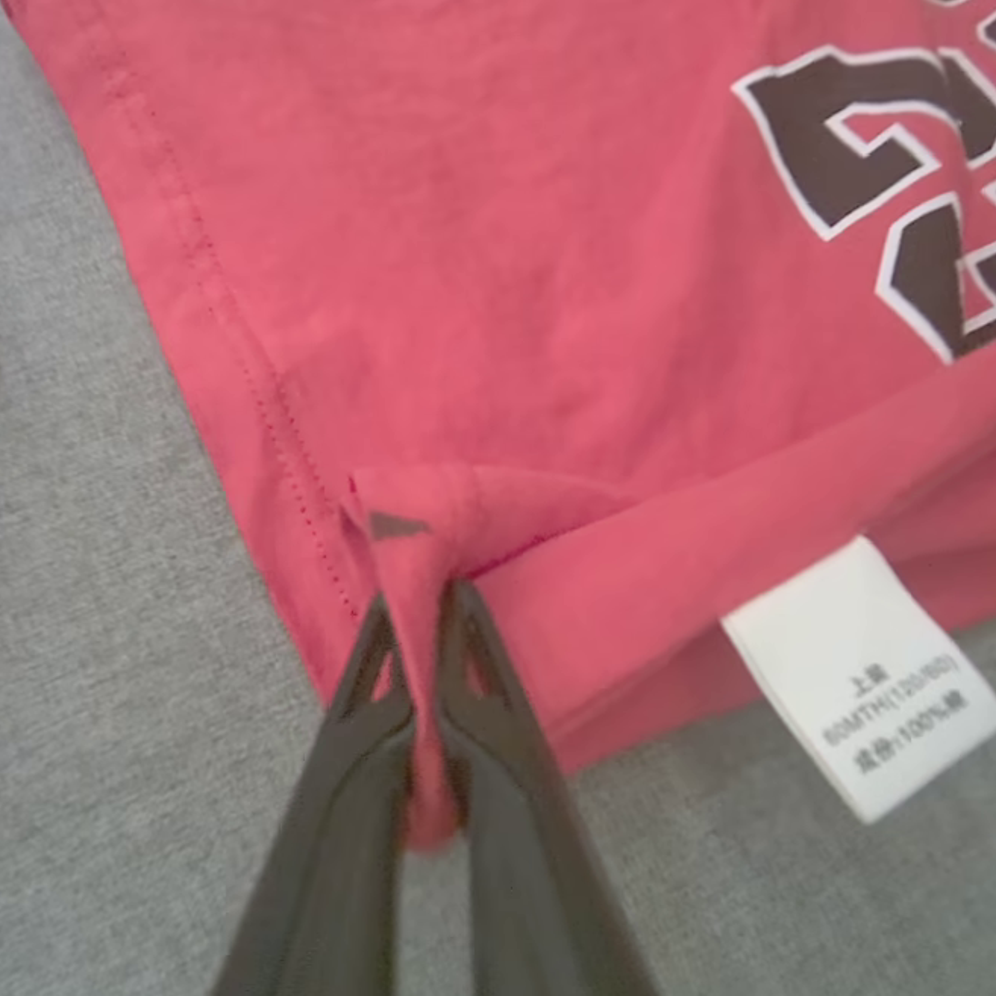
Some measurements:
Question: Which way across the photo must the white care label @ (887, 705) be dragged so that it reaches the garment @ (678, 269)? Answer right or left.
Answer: Left.

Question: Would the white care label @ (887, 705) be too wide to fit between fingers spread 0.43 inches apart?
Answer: Yes.

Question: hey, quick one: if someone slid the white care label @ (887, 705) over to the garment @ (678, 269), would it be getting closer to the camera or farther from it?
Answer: Farther.

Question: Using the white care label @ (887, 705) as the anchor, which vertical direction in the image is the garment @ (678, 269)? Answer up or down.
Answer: Up.

